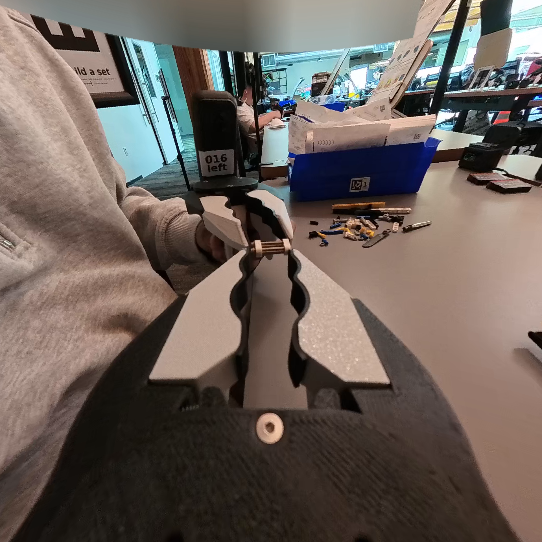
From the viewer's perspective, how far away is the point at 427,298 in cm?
25.7

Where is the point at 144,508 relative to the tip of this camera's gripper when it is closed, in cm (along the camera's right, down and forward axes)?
(-2.2, 5.6, -11.3)

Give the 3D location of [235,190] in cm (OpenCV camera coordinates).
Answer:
(-3.8, -8.5, 24.1)

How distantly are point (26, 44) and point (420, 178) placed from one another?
0.59 m

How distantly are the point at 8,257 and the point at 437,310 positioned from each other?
1.168ft

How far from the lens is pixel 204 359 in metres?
0.07

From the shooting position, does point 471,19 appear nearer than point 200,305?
No

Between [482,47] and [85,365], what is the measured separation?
3.26 m

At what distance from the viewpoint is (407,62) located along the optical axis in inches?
37.30

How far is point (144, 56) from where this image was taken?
166.37 inches

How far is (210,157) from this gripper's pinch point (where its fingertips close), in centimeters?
16.4

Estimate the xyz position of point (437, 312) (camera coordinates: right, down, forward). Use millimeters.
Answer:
(176, 44, 241)

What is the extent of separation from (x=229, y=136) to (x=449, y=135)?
97.8 cm

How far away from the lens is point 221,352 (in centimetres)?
7.1

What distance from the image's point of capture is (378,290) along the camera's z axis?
27.4 centimetres

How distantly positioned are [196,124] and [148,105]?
5570 millimetres

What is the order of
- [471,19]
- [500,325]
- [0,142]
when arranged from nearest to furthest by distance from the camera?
[0,142]
[500,325]
[471,19]

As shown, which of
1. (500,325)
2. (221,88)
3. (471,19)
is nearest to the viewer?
(500,325)

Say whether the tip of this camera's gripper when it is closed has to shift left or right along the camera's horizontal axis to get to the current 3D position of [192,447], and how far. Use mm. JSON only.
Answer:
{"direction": "left", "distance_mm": 16}

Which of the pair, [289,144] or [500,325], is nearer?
[500,325]

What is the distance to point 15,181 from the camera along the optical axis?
156 mm

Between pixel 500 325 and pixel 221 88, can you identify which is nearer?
pixel 500 325

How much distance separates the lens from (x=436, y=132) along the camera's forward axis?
906 millimetres

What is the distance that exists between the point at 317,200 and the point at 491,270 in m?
0.34

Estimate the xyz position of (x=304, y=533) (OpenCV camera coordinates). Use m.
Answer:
(0.005, 0.043, 0.037)

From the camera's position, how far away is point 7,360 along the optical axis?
4.74 inches

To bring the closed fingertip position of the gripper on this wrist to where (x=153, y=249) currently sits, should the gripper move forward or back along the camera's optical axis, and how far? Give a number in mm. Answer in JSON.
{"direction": "forward", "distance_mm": 189}
